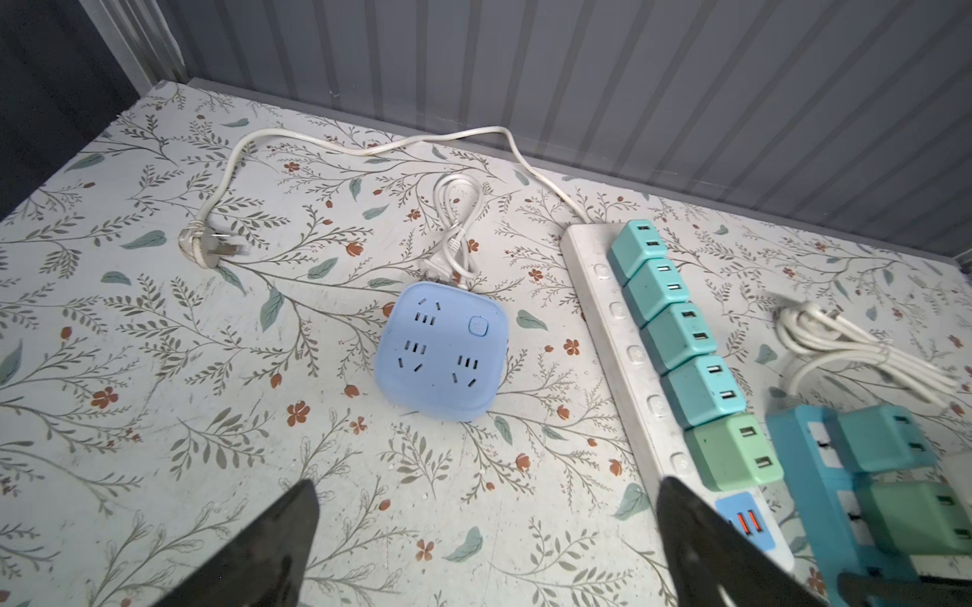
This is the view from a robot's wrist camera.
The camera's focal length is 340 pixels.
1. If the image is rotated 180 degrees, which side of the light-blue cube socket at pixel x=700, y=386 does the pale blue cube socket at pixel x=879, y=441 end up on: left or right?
Left
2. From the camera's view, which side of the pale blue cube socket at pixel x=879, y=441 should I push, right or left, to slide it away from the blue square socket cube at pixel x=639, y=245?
Left
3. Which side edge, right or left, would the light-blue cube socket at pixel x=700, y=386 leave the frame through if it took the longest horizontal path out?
Left
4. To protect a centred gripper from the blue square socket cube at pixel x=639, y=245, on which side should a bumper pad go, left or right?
Right
